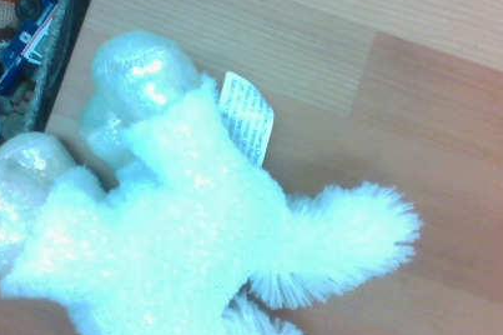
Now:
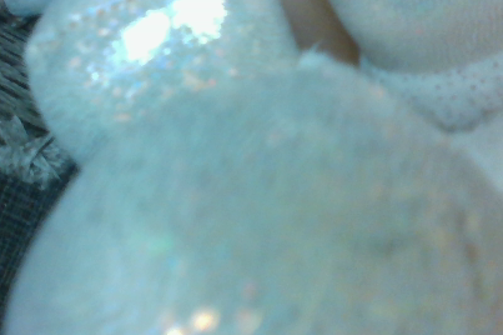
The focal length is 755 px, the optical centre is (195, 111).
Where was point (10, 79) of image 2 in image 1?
out of view
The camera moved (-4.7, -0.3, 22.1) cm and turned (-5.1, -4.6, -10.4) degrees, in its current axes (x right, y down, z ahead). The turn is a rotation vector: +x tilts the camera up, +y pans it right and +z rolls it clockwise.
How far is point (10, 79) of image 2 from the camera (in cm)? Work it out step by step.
Match in image 1: out of view, so can't triangulate
Depth by eye ~ 42.9 cm
